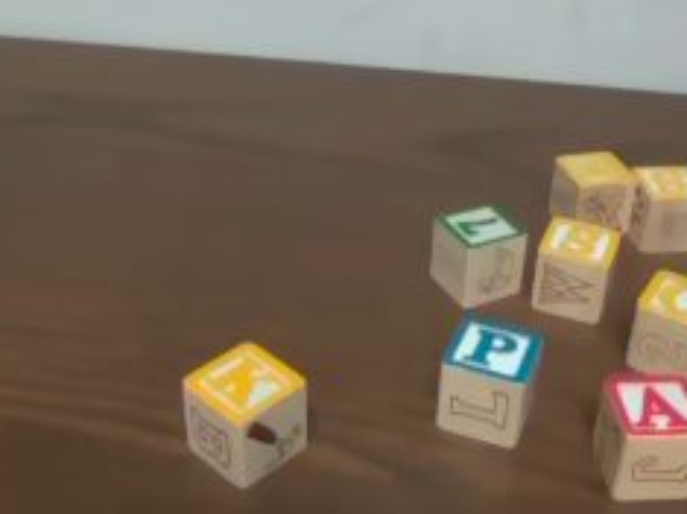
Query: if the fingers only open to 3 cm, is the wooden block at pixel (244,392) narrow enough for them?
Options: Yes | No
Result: No
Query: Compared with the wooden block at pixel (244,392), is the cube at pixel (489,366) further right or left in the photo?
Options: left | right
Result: right
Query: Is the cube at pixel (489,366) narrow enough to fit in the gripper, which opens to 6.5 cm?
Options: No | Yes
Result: Yes
